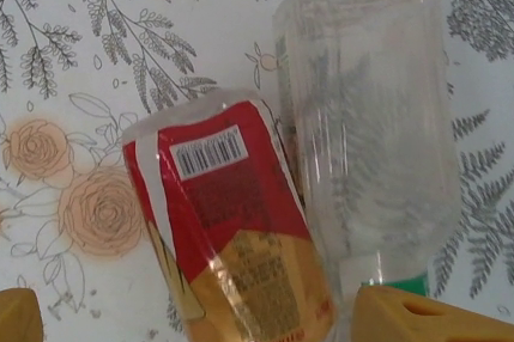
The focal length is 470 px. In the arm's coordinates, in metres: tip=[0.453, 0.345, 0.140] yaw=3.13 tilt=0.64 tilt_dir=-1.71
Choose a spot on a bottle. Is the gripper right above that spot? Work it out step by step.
Bottle: pixel (239, 262)
Where the gripper would land: (178, 274)
Offset right in the image ≈ 0.020 m
Offset up in the image ≈ 0.004 m
Image right, in the arm's axes = (cos(yaw), sin(yaw)) = (cos(3.13), sin(3.13)) = (-1.000, 0.012)
Image up, in the arm's axes = (-sin(yaw), cos(yaw)) = (-0.012, -1.000)
Move = offset right × image right + offset up × image up = 0.020 × (-1.000, 0.012) + 0.004 × (-0.012, -1.000) = (-0.020, -0.004) m
Goal = tip + move = (0.453, 0.345) + (-0.020, -0.004) = (0.433, 0.341) m
Length of the move = √((-0.020)² + (-0.004)²) = 0.02040 m
Lined up (within 0.02 m)? 0.02040 ≥ 0.02, so no
